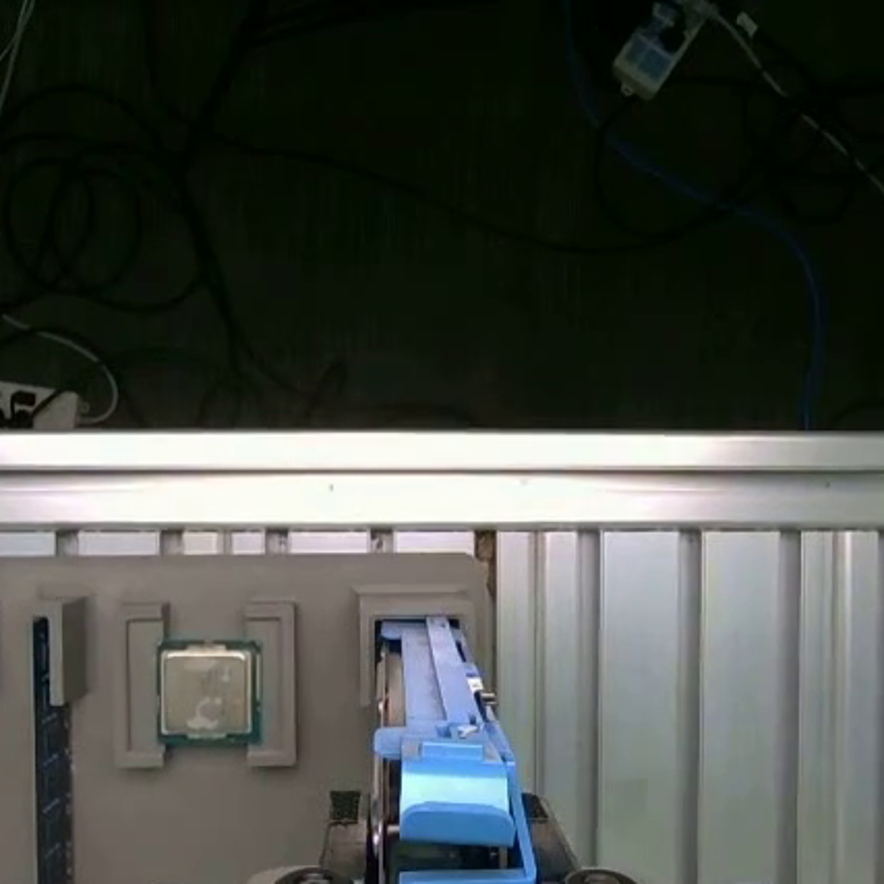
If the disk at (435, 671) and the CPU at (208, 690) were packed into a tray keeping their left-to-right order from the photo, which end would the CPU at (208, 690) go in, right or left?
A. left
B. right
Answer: A.
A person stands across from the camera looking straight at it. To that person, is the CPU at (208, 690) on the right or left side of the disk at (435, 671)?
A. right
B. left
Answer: A.
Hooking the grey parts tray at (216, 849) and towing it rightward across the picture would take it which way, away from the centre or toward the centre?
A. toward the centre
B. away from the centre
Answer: A.
